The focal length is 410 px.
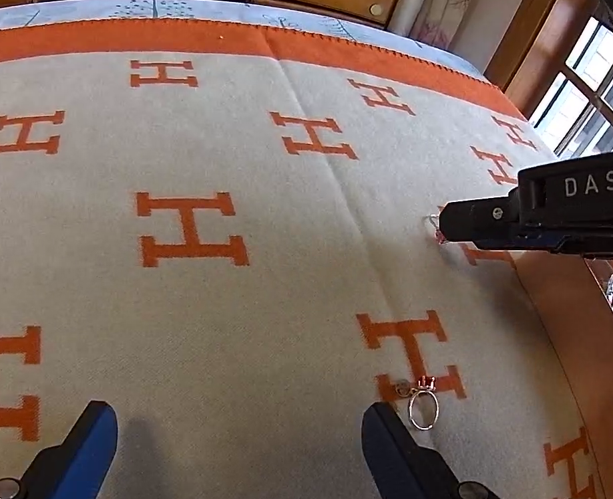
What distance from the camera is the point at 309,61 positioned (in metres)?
0.330

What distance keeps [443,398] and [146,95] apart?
240 mm

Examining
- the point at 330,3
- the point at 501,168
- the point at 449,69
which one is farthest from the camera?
the point at 330,3

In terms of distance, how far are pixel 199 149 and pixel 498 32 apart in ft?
2.825

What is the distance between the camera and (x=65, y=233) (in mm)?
157

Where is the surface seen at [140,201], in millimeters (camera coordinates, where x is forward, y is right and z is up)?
(180, -76, 24)

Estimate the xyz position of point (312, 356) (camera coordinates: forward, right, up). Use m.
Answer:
(0.158, 0.003, -0.042)

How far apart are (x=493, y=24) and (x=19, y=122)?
3.094 ft

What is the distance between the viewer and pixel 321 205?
0.214m

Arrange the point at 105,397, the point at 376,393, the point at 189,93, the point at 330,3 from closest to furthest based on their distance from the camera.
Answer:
the point at 105,397 → the point at 376,393 → the point at 189,93 → the point at 330,3

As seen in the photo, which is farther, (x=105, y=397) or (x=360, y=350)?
(x=360, y=350)

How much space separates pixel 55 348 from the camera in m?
0.125

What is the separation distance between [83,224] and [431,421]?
0.172 m

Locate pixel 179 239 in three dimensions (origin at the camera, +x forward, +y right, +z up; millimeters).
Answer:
(173, -55, 5)

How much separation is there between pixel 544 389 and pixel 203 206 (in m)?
0.202

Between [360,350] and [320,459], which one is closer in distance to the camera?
[320,459]

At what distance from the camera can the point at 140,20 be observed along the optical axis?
1.031 ft

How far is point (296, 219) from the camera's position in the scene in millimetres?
202

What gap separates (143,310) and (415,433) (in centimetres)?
11.9

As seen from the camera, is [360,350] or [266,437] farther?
[360,350]

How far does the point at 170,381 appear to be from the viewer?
0.437 feet

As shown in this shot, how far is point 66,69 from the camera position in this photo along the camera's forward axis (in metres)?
0.238

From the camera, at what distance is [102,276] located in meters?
0.150
